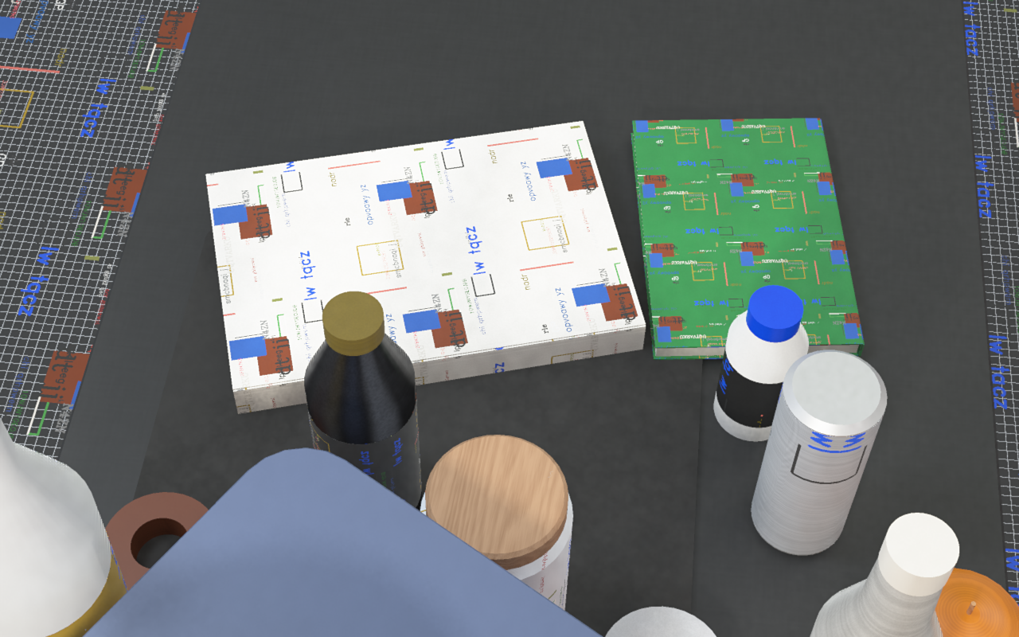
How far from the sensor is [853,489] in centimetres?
89.6

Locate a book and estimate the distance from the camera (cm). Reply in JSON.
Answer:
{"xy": [432, 254], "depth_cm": 103.3}

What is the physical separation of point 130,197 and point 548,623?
164.6cm

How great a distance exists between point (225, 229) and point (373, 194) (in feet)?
0.31

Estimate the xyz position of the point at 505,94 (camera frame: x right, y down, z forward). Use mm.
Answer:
(-3, -155, 1152)

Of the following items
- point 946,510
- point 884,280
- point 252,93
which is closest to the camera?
point 946,510

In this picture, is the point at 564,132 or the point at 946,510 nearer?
the point at 946,510

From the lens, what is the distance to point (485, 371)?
1.01 meters

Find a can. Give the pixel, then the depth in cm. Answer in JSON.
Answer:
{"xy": [817, 451], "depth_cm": 85.2}

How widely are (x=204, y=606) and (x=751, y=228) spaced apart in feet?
1.57

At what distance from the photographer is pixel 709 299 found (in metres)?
1.03

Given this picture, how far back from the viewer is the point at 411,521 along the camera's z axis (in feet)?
2.47

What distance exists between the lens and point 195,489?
96.1 cm

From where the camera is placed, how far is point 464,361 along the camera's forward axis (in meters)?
0.99

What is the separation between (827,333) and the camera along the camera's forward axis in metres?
1.01

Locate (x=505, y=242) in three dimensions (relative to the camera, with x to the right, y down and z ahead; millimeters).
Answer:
(-3, -47, 1039)

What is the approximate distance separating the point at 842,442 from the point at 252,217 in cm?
40.9

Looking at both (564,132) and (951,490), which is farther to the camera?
(564,132)

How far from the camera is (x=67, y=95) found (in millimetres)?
2364
